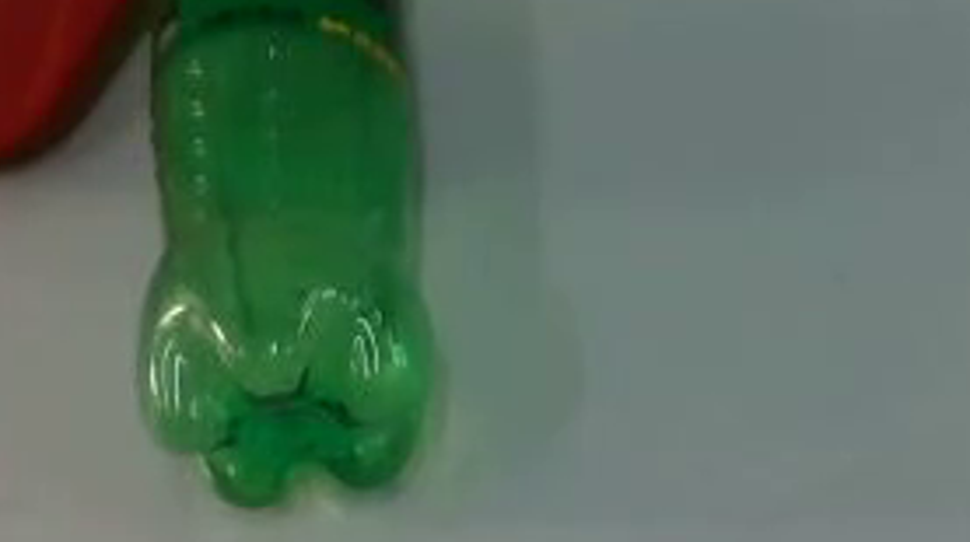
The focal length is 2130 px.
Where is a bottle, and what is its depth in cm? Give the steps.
Pixel: (288, 333)
Edges: (155, 118), (414, 118)
Span in pixels = 414 - 155 = 259 px
True span: about 5.8 cm
Distance = focal length * true span / span in pixels = 2130 * 5.8 / 259 = 47.7 cm
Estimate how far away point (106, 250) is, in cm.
52.5
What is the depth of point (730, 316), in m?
0.509
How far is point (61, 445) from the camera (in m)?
0.487
